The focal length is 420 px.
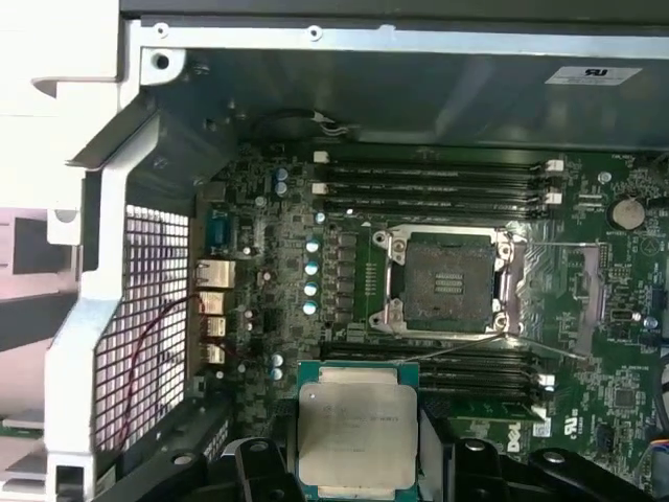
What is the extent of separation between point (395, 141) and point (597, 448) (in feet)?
0.81

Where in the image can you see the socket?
(448,283)

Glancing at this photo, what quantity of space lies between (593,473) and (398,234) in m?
0.19

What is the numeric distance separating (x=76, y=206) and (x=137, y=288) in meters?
0.05

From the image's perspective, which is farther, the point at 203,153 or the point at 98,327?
the point at 203,153

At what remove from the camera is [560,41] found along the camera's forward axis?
12.8cm

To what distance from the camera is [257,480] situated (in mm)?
93

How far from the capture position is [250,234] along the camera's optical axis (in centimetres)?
28.6

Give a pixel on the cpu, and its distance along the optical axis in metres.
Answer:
(358,439), 0.150 metres

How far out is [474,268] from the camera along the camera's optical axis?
0.28m

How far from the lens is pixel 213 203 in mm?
280

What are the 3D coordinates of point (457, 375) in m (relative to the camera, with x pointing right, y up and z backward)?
(0.084, -0.080, -0.278)

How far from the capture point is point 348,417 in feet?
0.49

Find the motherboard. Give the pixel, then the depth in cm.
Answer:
[345, 252], 27.8 cm

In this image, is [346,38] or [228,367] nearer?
[346,38]

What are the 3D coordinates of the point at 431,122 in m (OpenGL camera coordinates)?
(0.056, 0.077, -0.236)

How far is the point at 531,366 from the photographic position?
0.27 meters

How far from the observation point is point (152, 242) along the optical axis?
0.20 metres

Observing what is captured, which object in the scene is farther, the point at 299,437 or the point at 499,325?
the point at 499,325

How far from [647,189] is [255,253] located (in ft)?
0.87
